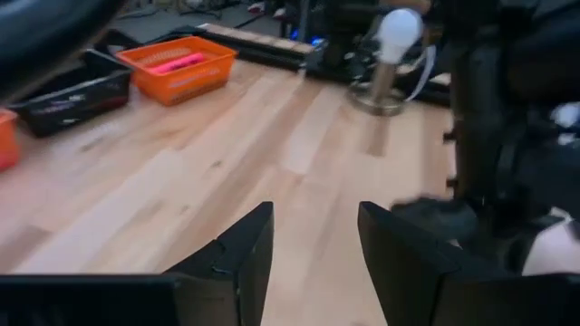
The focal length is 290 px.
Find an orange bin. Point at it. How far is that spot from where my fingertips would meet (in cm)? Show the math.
Where the fingertips would meet: pixel (319, 217), depth ≈ 11.0 cm
Orange bin: pixel (178, 85), depth ≈ 43.3 cm
Ahead = object depth - fingertip depth = 43.3 - 11.0 = 32.3 cm
Right of the fingertips ≈ -17.8 cm
Down from the fingertips ≈ -13.8 cm
Straight-line distance = √(ahead² + right² + down²) = √(32.3² + (-17.8)² + (-13.8)²) = 39.4 cm
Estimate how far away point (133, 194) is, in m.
0.30
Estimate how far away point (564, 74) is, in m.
0.15
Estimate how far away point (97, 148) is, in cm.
35.4
